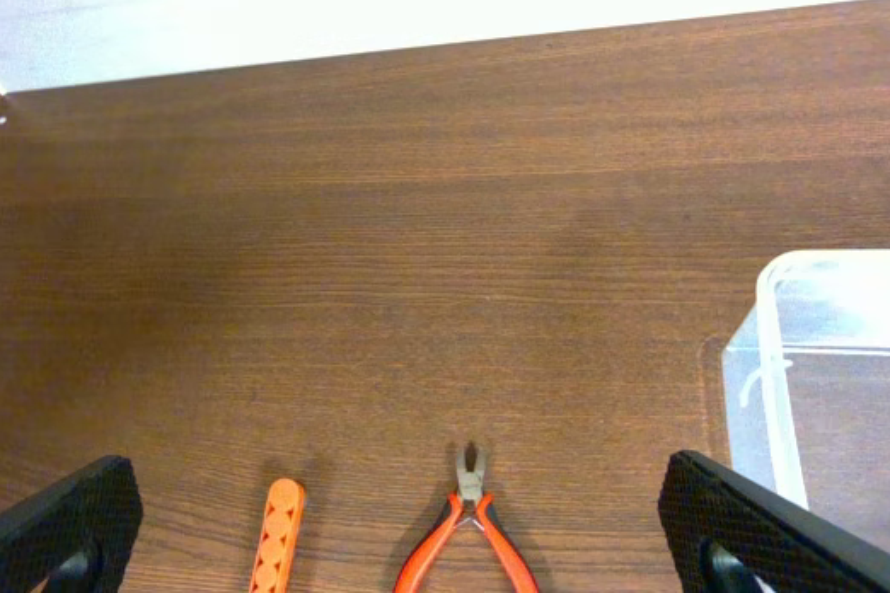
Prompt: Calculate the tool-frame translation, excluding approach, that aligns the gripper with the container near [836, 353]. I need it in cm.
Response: Right 24.9 centimeters and down 10.1 centimeters

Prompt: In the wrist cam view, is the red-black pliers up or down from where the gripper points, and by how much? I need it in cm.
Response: Down 17.3 centimeters

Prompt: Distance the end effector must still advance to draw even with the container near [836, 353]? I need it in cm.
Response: 19.7 centimeters

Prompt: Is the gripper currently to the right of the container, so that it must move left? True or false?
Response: False

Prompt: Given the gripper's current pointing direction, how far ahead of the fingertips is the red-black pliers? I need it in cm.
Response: 16.2 centimeters

